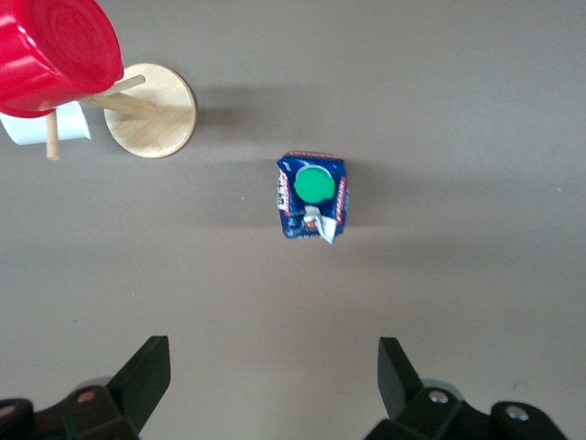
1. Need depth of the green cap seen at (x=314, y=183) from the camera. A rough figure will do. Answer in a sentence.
The z-distance from the camera to the green cap seen at (x=314, y=183) is 31 centimetres.
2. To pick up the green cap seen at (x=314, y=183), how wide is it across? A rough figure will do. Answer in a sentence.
A gripper closing on the green cap seen at (x=314, y=183) needs an opening of about 4 centimetres.
